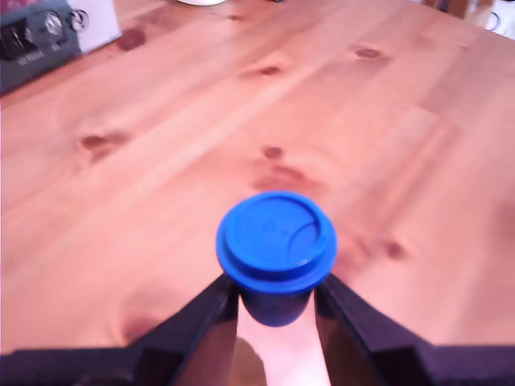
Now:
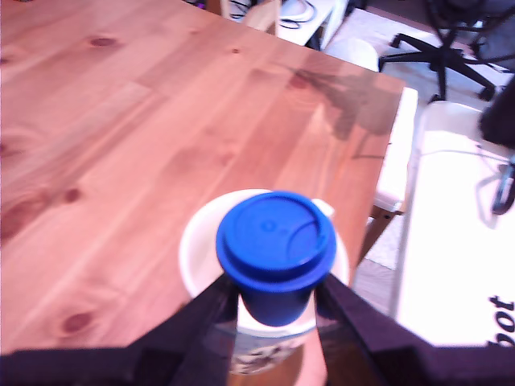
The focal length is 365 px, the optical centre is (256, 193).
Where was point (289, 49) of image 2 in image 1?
out of view
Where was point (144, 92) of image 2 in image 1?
[432, 120]
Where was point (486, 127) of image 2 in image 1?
out of view
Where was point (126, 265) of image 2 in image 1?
hidden
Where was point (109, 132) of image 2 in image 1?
[409, 168]
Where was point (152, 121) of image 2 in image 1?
[454, 158]
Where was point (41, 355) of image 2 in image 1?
on the gripper
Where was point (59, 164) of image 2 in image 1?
[368, 205]
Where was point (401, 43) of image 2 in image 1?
out of view
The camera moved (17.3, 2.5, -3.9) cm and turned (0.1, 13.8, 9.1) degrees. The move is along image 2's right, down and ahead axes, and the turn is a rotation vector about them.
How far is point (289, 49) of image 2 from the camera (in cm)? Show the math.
In image 1: out of view, so can't triangulate
Depth ≈ 48.4 cm
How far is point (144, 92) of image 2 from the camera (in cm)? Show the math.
In image 1: (432, 120)
Lens distortion: small
Corrected for the turn = (432, 120) rotated by (-0.1, -13.8, -9.1) degrees = (321, 108)
Disparity in x = 321 − 144 = 177 px
Pixels from centre = 321 − 256 = 65 px
Depth = (focal length × move right − pixels from centre × move ahead) ÷ disparity = (365 × 17.3 − 65 × (-3.9)) ÷ 177 = (6314.5 − (-253.5)) ÷ 177 = 6568 ÷ 177 = 37.1 cm
